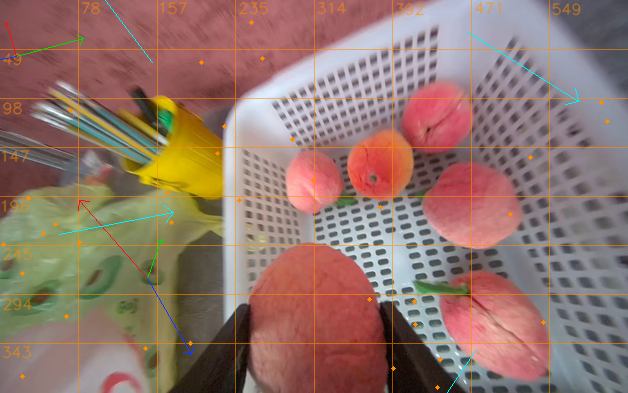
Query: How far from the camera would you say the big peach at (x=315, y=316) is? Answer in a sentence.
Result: I'd estimate 7.9 centimeters.
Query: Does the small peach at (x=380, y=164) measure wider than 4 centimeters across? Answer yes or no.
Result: Yes
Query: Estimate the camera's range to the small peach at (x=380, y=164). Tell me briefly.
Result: Close to 20.9 centimeters.
